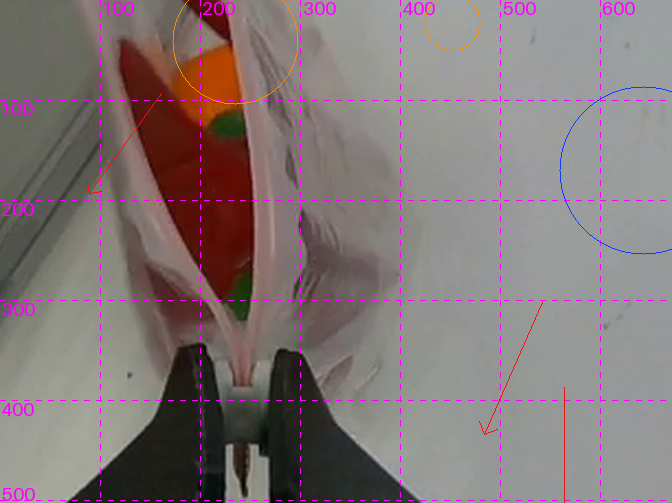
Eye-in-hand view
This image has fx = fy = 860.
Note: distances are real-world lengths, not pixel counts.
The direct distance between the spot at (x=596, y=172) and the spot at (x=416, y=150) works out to 0.11 m.
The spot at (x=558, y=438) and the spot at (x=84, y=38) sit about 0.35 m from each other.
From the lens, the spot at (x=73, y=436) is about 0.40 m away.
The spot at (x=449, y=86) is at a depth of 0.52 m.
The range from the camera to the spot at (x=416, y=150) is 0.50 m.
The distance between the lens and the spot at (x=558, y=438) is 0.43 m.
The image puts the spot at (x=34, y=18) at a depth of 0.50 m.
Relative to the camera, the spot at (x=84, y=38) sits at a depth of 0.50 m.
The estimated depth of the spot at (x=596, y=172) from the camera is 0.51 m.
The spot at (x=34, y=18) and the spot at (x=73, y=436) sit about 0.26 m from each other.
